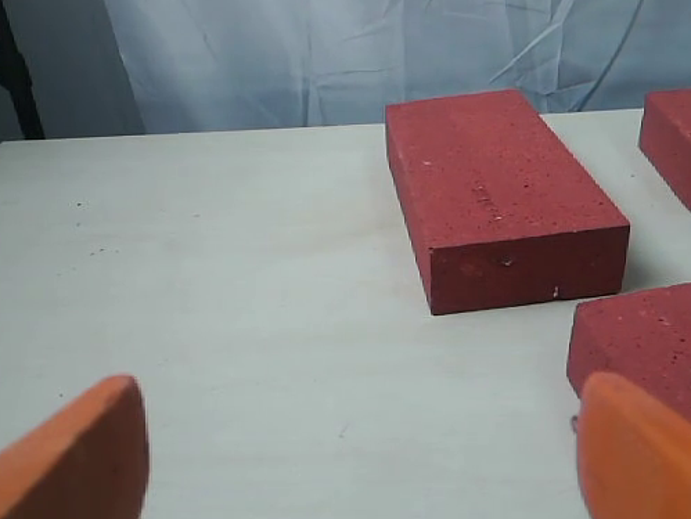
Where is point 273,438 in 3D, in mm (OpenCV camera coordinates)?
(-37, 92, 354)

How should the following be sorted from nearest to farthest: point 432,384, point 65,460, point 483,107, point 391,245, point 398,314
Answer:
point 65,460 → point 432,384 → point 398,314 → point 391,245 → point 483,107

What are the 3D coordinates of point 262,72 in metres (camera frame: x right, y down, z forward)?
(-0.087, -0.197, 0.716)

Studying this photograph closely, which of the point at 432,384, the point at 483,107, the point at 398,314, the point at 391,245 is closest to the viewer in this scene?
the point at 432,384

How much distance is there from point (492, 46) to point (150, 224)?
15.02 inches

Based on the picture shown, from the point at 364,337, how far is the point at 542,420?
115mm

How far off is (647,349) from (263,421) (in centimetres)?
19.3

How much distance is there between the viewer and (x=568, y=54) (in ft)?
2.244

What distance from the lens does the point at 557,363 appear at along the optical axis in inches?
14.97

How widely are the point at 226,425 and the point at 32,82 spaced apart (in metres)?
0.557

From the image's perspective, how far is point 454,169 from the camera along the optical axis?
0.479 m

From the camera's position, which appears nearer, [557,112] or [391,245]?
[391,245]

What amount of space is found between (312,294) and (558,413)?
17.6cm

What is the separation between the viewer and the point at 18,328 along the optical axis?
0.450m

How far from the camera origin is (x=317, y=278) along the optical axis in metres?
0.469

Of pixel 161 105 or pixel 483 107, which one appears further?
pixel 161 105

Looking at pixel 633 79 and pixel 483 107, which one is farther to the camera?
pixel 633 79

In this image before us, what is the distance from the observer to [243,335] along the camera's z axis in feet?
1.393

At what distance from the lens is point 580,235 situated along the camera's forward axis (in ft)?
1.310

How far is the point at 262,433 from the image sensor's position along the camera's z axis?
35.6 centimetres

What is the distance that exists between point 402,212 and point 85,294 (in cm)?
23.9

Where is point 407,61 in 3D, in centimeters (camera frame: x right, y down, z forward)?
(6.4, -20.3, 69.6)

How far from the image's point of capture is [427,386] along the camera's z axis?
1.226 ft
